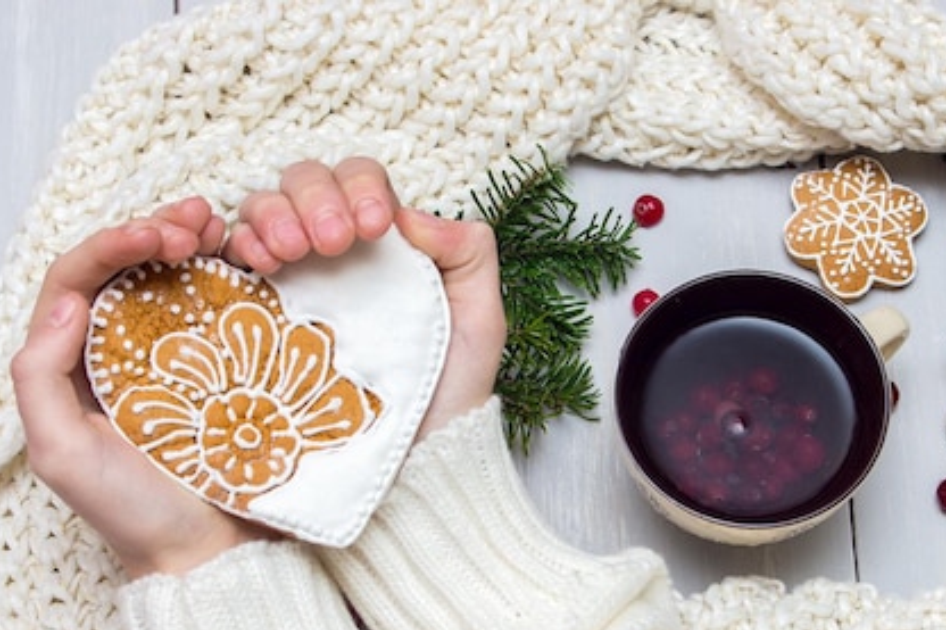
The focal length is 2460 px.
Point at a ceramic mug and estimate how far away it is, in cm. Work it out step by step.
Pixel: (753, 403)
Opposite edges: (628, 467), (908, 326)
Apparent size = √((908 - 628)² + (467 - 326)²) = 313 px
Actual size ≈ 11.3 cm
Depth = focal length · actual size / apparent size = 2460 · 11.3 / 313 = 88.8 cm
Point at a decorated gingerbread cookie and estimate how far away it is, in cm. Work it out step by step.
Pixel: (274, 378)
Opposite edges: (87, 369), (433, 383)
Apparent size = √((433 - 87)² + (383 - 369)²) = 346 px
Actual size ≈ 11.8 cm
Depth = focal length · actual size / apparent size = 2460 · 11.8 / 346 = 83.9 cm
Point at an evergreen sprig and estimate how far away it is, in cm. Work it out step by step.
Pixel: (549, 292)
Opposite edges: (526, 451), (551, 164)
Apparent size = √((551 - 526)² + (451 - 164)²) = 288 px
Actual size ≈ 10.8 cm
Depth = focal length · actual size / apparent size = 2460 · 10.8 / 288 = 92.2 cm
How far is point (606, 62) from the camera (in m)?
0.92
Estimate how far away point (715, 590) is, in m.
0.91
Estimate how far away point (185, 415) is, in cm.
83.2
